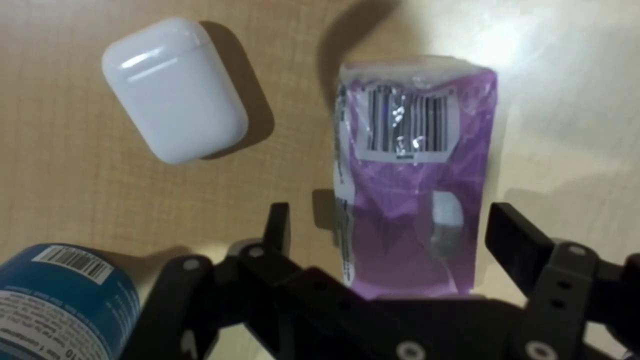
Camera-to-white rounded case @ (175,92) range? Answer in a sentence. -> It's 144 millimetres away.
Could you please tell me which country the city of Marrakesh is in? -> Morocco
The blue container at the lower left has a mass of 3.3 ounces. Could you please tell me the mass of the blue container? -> The blue container has a mass of 3.3 ounces.
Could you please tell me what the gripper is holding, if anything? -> Nothing; its jaws are open
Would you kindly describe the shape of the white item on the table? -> It is a rounded rectangle with smooth, curved corners.
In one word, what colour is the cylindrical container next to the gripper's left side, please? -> Blue
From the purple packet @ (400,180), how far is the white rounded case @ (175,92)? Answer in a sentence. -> My estimate is 97 millimetres.
